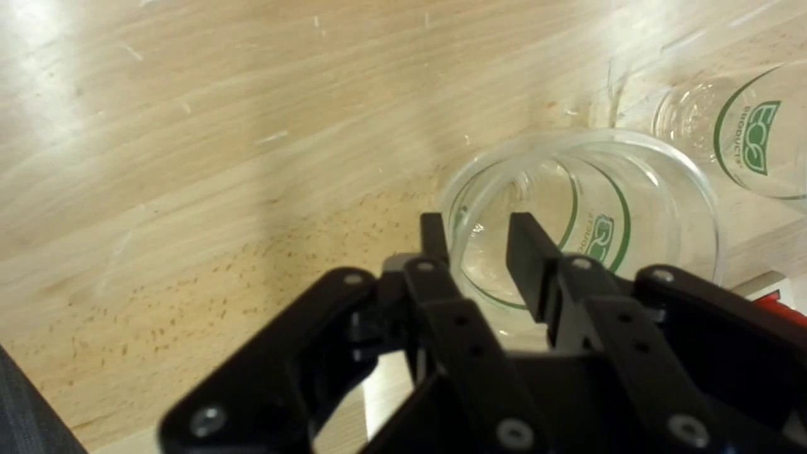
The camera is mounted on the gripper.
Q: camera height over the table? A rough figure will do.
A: It's 26 centimetres up.
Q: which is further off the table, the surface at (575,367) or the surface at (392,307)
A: It's the surface at (575,367).
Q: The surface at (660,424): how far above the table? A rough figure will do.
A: It's 21 centimetres up.
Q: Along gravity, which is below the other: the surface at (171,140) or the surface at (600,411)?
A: It's the surface at (171,140).
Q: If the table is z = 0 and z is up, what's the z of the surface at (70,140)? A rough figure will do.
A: Its height is 0 centimetres.
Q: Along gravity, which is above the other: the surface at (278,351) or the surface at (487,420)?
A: It's the surface at (487,420).
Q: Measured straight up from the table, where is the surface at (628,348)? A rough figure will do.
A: Its height is 19 centimetres.
